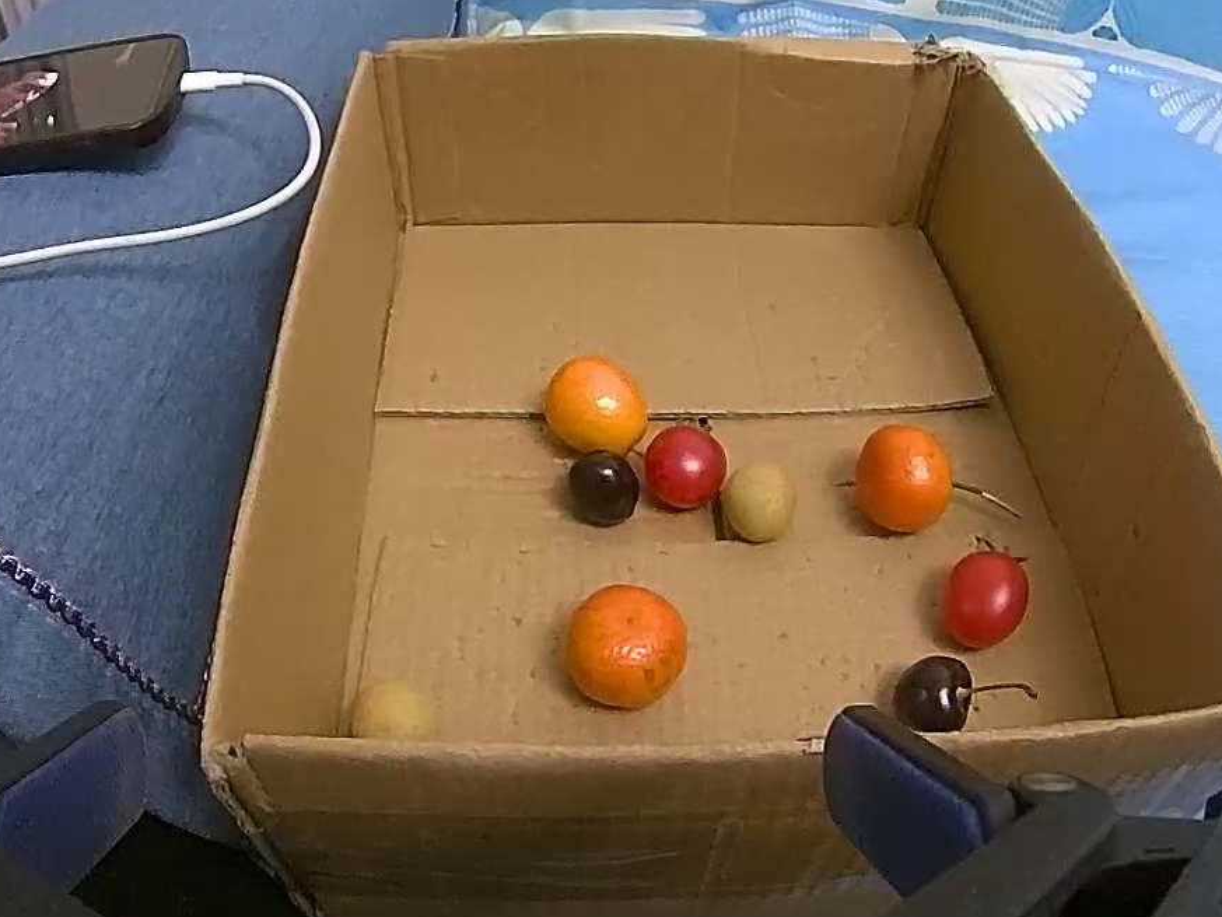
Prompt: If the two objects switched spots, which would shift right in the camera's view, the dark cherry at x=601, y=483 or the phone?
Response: The phone

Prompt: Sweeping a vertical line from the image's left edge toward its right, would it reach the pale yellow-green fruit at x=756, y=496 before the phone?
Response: No

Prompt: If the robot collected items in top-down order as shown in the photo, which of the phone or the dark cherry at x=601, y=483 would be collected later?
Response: The dark cherry

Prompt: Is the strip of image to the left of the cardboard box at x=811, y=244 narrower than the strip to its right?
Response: No

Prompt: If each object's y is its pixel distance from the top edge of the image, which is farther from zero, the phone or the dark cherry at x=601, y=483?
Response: The dark cherry

